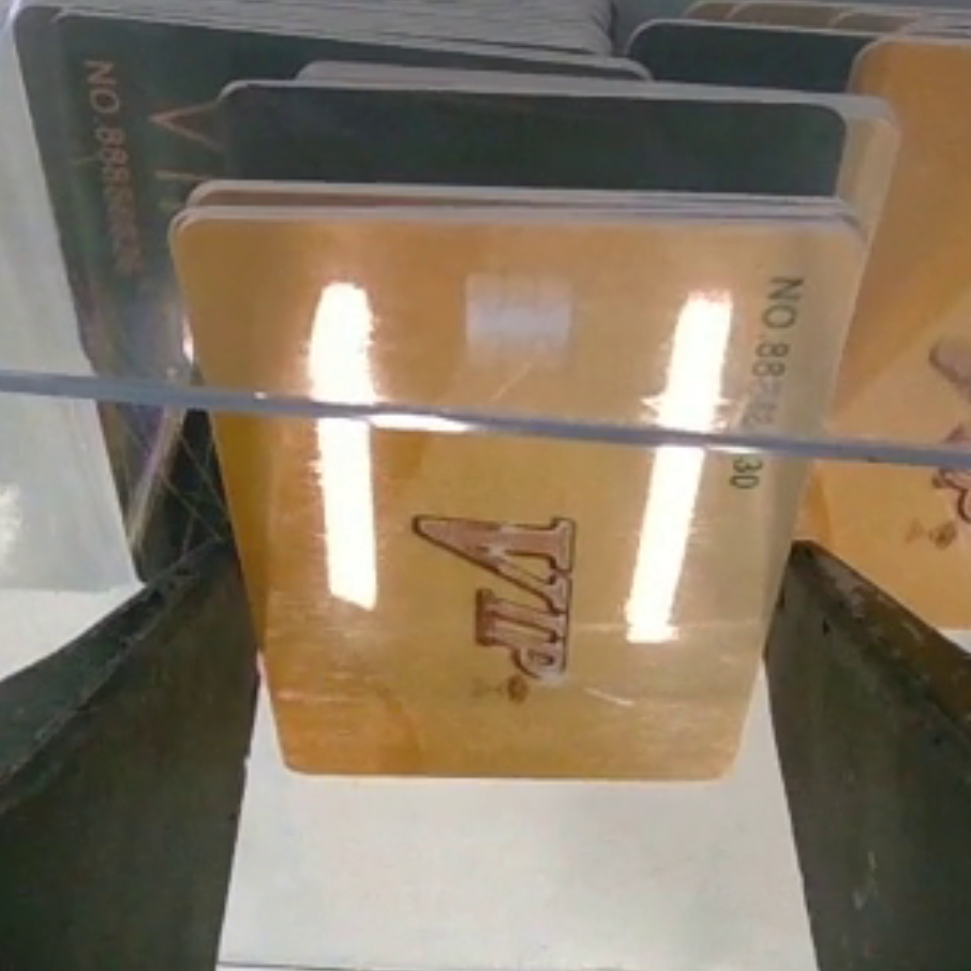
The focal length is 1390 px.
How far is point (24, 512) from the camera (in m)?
0.199
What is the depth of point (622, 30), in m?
0.136
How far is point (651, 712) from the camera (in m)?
0.149
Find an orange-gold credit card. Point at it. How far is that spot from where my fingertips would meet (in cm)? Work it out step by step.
Where the fingertips would meet: pixel (511, 571), depth ≈ 14.9 cm
Orange-gold credit card: pixel (509, 583), depth ≈ 13.5 cm
Forward = object depth - fingertip depth = 13.5 - 14.9 = -1.4 cm
Right of the fingertips ≈ 0.0 cm
Down from the fingertips ≈ 0.0 cm
Distance = sqrt(forward^2 + right^2 + down^2) = sqrt((-1.4)^2 + 0.0^2 + 0.0^2) = 1.4 cm
